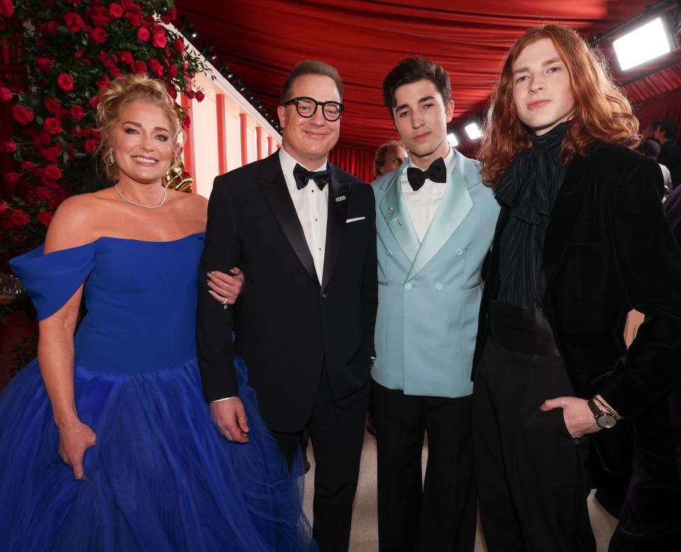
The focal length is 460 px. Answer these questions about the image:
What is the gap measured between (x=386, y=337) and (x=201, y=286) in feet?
2.51

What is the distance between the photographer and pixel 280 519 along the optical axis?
5.04 feet

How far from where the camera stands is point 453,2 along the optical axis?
3.85 metres

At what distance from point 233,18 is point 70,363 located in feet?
13.3

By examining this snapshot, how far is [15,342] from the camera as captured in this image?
248 centimetres

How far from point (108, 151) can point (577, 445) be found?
1800mm

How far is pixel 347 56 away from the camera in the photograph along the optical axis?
536 cm

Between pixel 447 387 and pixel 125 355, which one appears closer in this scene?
pixel 125 355

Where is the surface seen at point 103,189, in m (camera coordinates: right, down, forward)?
(-0.88, -0.32, 1.70)

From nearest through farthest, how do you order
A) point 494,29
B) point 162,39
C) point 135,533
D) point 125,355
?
point 135,533, point 125,355, point 162,39, point 494,29

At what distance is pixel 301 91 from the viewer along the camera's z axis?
1.68 meters

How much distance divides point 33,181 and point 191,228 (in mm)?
986

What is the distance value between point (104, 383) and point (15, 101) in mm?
1646

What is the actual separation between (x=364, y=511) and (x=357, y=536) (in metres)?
0.22

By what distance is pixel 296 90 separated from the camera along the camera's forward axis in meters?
1.69

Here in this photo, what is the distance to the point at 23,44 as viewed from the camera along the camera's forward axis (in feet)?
6.82

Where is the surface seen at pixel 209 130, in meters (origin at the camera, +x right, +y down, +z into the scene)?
(-1.69, -1.88, 5.94)

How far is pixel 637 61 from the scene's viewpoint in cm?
467

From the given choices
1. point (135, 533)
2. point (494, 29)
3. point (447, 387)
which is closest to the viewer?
point (135, 533)

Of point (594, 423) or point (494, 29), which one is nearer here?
point (594, 423)

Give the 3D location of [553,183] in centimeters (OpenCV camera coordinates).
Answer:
(65, -28, 140)

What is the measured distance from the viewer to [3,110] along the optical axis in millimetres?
2297
